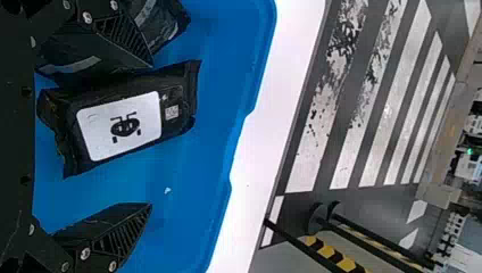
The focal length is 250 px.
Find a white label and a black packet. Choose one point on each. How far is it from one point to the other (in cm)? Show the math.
White label: pixel (121, 124), depth: about 21.0 cm
Black packet: pixel (106, 120), depth: about 19.9 cm
Offset in the image plane: about 0.8 cm
Depth offset = 21.0 - 19.9 = 1.1 cm
Straight-line distance = sqrt(offset in the image plane^2 + depth offset^2) = sqrt(0.8^2 + 1.1^2) = 1.4 cm
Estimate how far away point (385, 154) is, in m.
3.235
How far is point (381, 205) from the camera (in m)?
3.714
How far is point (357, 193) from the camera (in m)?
2.922
